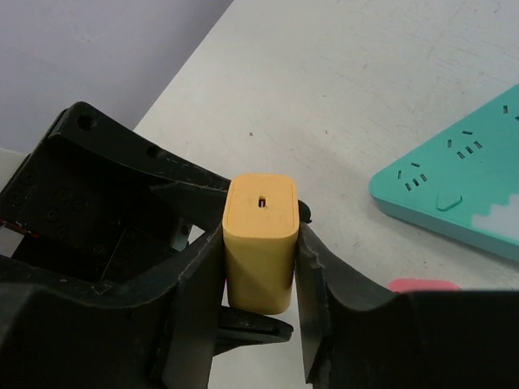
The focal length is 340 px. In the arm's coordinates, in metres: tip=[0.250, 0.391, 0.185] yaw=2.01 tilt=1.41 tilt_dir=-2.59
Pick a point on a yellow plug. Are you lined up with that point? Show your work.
Yellow plug: at (260, 217)
Going straight down, the gripper lands at: (260, 230)
Gap right in the picture ≈ 0.015 m
Gap up in the picture ≈ -0.005 m, ignoring height (the point only appears above the landing spot because of the viewpoint)
Picture right, in the arm's axes = (cos(yaw), sin(yaw)) = (cos(2.01), sin(2.01)) = (-0.425, 0.905)
Picture up, in the arm's axes = (-sin(yaw), cos(yaw)) = (-0.905, -0.425)
Move = gap right × picture right + gap up × picture up = 0.015 × (-0.425, 0.905) + (-0.005) × (-0.905, -0.425) = (-0.002, 0.016) m
Goal = tip + move = (0.250, 0.391) + (-0.002, 0.016) = (0.248, 0.407) m
Distance to move = √((-0.002)² + 0.016²) = 0.016 m
Lined up (within 0.02 m)? 0.016 < 0.02, so yes
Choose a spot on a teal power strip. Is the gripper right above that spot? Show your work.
Teal power strip: at (475, 185)
Going straight down, the gripper lands at: (260, 230)
Gap right in the picture ≈ 0.084 m
Gap up in the picture ≈ 0.053 m
Picture right, in the arm's axes = (cos(yaw), sin(yaw)) = (cos(2.01), sin(2.01)) = (-0.425, 0.905)
Picture up, in the arm's axes = (-sin(yaw), cos(yaw)) = (-0.905, -0.425)
Move = gap right × picture right + gap up × picture up = 0.084 × (-0.425, 0.905) + 0.053 × (-0.905, -0.425) = (-0.084, 0.053) m
Goal = tip + move = (0.250, 0.391) + (-0.084, 0.053) = (0.166, 0.444) m
Distance to move = √((-0.084)² + 0.053²) = 0.099 m
Lined up (within 0.02 m)? 0.099 ≥ 0.02, so no
